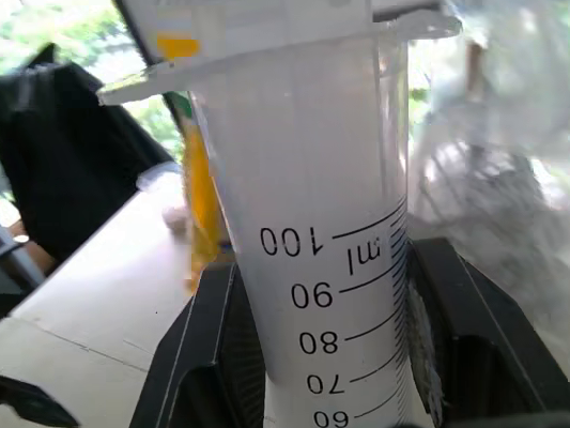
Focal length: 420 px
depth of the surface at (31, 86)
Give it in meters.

~0.929 meters

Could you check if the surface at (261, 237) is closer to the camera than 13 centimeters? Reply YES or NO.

YES

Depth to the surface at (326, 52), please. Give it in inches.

~2.4 inches

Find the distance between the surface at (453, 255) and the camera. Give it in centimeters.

~7.6 centimeters

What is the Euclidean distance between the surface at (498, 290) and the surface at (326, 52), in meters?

~0.045 meters

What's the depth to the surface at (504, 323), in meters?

~0.062 meters

